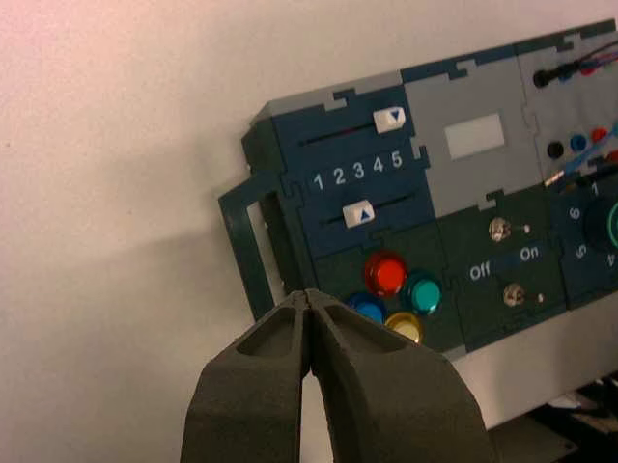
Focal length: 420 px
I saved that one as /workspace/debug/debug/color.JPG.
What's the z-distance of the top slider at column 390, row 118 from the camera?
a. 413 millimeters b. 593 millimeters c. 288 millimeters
c
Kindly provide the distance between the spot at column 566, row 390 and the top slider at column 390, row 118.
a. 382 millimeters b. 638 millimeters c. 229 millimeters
a
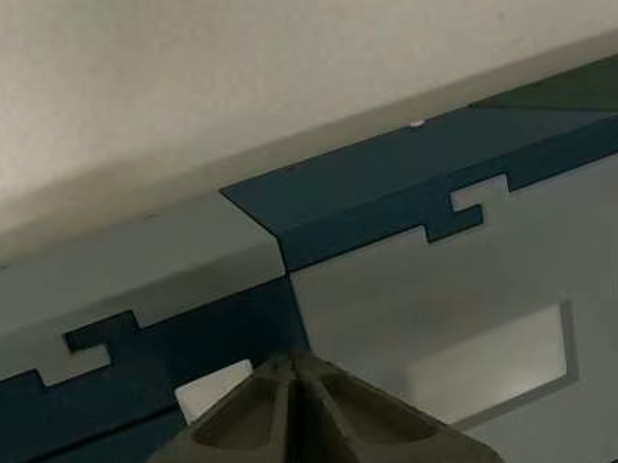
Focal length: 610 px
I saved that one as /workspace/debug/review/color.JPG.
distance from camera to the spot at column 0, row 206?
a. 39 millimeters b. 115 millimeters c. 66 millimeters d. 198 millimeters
d
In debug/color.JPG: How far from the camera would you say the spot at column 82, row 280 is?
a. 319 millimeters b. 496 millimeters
a
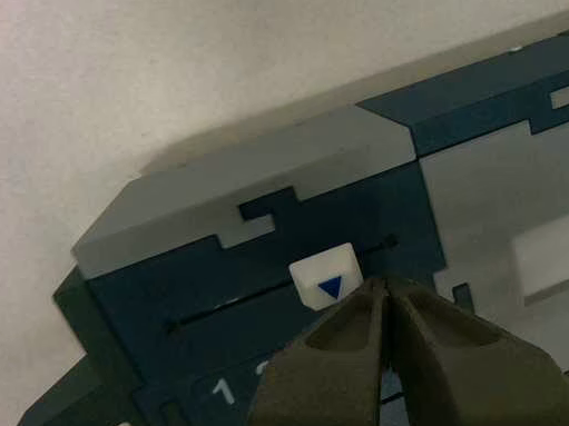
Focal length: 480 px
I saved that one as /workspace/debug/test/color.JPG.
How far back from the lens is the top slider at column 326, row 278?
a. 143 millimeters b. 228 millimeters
a
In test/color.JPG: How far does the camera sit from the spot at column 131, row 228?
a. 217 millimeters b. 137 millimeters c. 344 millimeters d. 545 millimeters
b
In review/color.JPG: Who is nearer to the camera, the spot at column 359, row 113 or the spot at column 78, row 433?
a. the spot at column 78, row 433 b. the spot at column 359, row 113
a
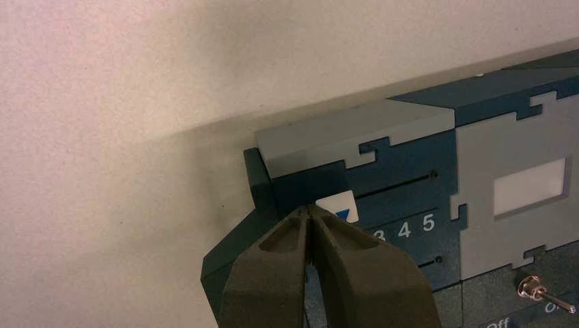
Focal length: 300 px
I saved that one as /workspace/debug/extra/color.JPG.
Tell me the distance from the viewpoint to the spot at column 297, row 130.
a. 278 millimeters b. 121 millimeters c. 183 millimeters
c
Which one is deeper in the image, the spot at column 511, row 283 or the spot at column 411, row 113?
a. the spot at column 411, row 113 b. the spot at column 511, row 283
b
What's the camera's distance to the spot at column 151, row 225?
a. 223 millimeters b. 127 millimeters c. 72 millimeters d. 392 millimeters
a
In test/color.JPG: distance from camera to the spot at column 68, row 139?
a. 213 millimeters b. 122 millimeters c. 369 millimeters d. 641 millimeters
a
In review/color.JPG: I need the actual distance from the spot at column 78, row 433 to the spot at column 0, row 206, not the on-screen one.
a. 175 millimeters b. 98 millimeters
b
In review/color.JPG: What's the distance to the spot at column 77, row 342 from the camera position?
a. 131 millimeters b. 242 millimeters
a
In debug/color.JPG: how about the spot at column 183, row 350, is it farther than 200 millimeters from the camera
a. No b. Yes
b
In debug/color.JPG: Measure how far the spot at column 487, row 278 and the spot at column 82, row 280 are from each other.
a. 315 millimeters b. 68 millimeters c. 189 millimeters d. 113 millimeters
a
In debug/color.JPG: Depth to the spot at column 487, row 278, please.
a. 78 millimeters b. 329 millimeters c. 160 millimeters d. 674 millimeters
b
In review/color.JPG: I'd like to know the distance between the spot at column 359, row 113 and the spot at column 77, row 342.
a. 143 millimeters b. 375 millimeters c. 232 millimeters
a
